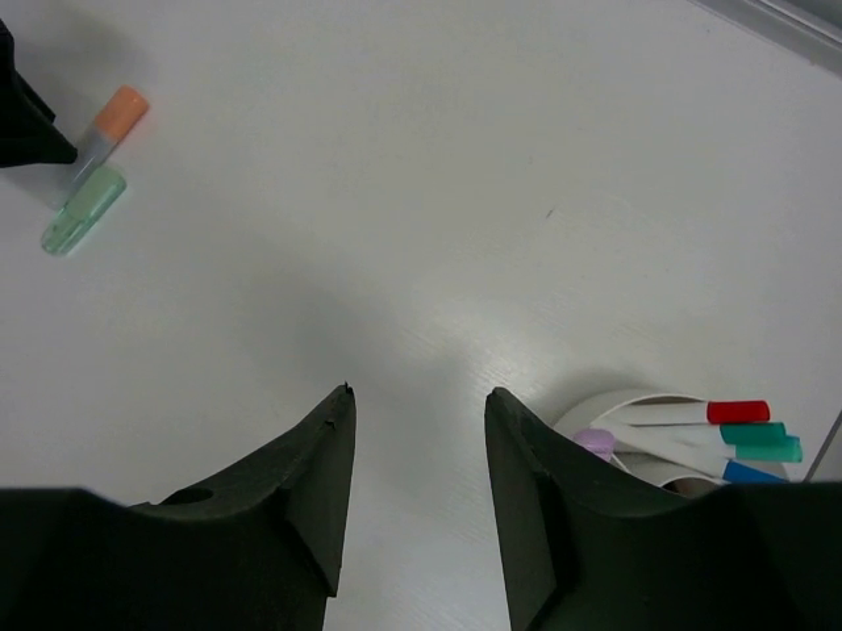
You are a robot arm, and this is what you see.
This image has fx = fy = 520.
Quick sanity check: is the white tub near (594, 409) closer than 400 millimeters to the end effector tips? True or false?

True

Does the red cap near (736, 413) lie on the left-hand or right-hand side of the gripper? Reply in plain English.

In the photo, the red cap near (736, 413) is found to the right of the gripper.

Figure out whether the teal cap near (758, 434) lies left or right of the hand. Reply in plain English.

Measured against the claw, the teal cap near (758, 434) lies right.

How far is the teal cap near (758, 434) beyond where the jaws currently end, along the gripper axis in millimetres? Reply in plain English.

Along the tool axis, the teal cap near (758, 434) sits beyond the tool tip by 58 millimeters.

